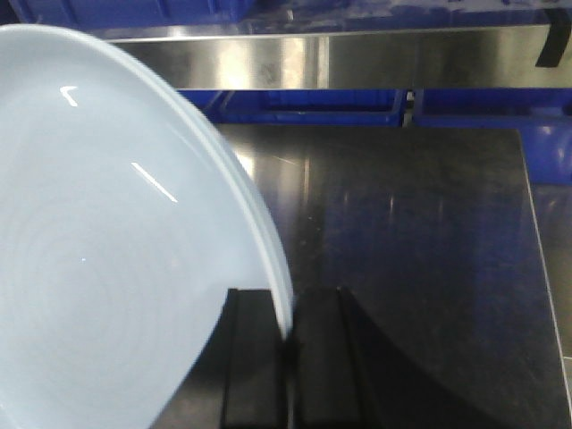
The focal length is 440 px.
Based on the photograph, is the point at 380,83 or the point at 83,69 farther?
the point at 380,83

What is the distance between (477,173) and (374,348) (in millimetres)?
366

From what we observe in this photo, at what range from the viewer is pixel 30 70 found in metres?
0.143

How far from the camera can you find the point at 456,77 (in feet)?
1.420

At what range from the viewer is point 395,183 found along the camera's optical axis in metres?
0.419

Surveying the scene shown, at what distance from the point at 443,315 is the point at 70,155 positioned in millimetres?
259

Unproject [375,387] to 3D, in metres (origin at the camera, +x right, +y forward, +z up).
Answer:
(0.015, 0.073, -0.031)

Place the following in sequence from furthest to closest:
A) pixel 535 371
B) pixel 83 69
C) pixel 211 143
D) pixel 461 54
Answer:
pixel 461 54 → pixel 535 371 → pixel 83 69 → pixel 211 143

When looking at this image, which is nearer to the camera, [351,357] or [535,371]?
[351,357]

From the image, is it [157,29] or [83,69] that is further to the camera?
[157,29]

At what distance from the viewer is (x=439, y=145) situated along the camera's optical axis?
45.0 centimetres

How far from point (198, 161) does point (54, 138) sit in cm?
6.1

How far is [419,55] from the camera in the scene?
1.404 feet

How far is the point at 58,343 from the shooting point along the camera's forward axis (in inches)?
6.75

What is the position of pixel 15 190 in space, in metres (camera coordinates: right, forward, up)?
(-0.099, 0.165, 0.004)

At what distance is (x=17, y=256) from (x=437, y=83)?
1.299ft

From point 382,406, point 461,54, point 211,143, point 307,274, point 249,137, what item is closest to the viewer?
point 382,406

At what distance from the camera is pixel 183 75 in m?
0.510

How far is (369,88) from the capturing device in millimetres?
463

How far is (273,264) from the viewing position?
101 mm

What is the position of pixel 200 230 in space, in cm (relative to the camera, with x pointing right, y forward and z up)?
(-2.8, 14.4, -1.0)

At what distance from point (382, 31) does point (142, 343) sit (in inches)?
14.43

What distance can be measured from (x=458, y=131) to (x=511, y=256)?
0.552 feet
